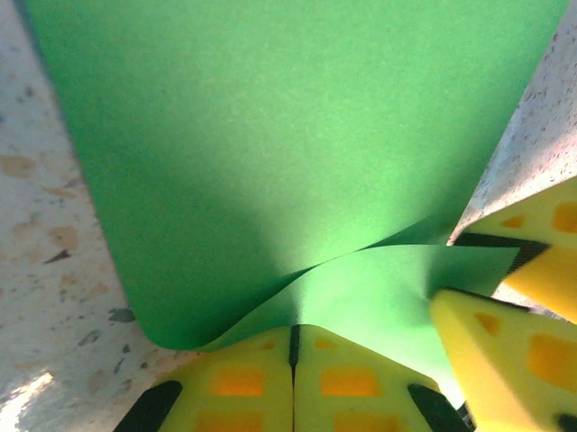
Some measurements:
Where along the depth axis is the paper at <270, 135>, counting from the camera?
58 millimetres from the camera.
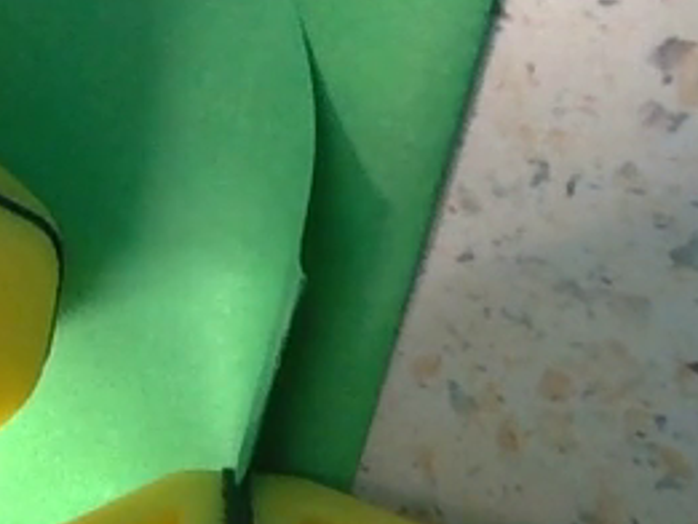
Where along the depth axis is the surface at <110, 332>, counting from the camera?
95 millimetres from the camera.
